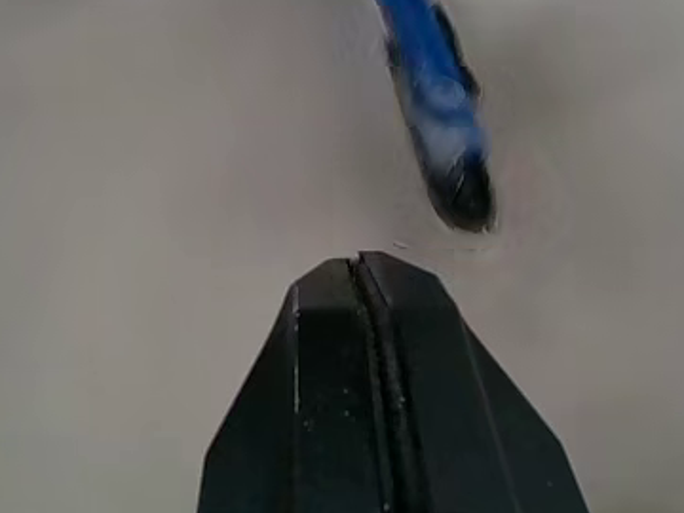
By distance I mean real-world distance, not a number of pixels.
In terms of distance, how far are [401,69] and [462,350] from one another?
6.7 centimetres

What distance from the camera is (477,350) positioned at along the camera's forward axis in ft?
0.24

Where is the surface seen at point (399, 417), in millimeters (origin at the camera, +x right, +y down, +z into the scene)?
(5, 14, 65)

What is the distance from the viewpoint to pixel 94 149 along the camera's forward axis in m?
0.13

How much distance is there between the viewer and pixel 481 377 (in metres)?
0.07

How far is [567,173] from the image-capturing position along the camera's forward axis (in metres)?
0.13

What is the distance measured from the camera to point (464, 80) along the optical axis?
121 millimetres

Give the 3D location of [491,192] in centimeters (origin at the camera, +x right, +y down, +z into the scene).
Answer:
(2.3, -1.0, 11.8)

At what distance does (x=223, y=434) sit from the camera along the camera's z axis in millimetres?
65

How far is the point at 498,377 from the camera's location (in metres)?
0.07

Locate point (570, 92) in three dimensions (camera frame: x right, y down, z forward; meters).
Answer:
(0.041, -0.029, 0.133)

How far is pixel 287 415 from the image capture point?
2.57 inches

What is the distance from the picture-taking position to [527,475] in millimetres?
63
